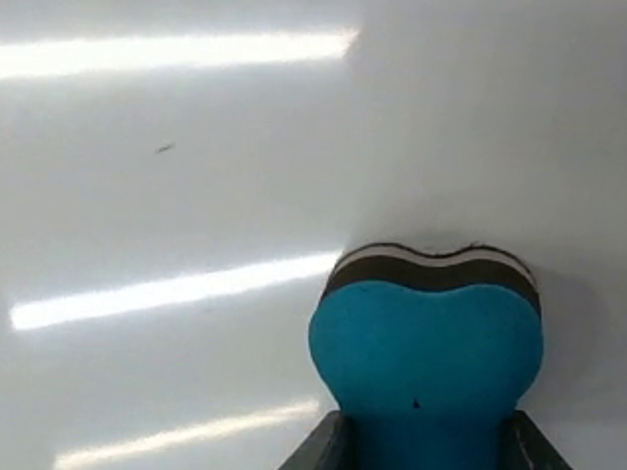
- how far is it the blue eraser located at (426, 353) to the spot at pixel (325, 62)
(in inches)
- I get 2.0 inches.
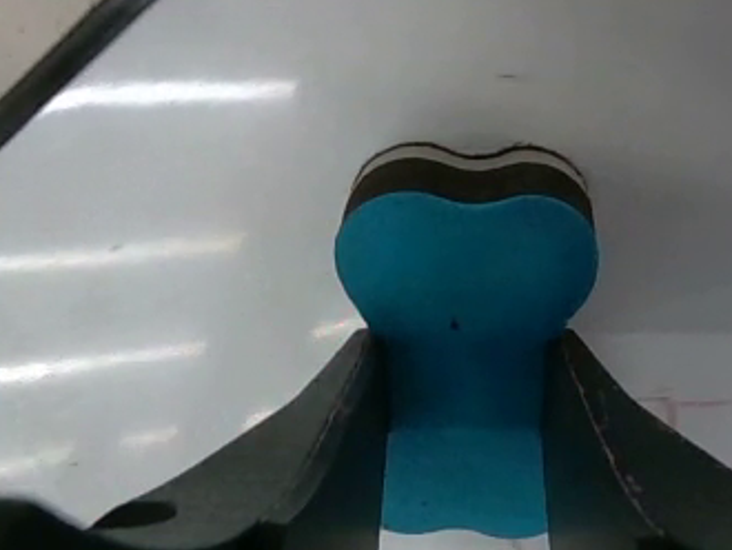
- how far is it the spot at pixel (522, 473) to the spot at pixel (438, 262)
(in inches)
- I get 1.8 inches.
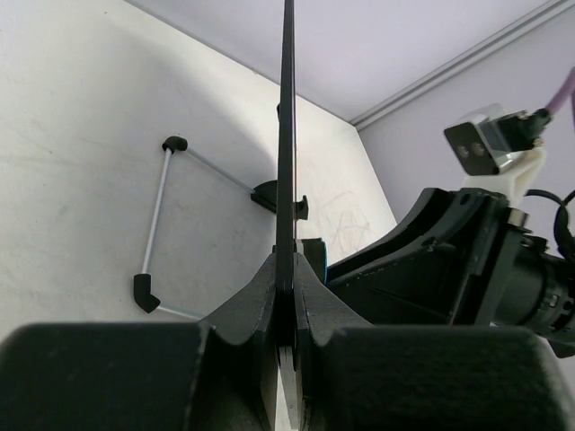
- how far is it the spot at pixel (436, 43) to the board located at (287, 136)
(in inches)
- I get 26.9 inches.
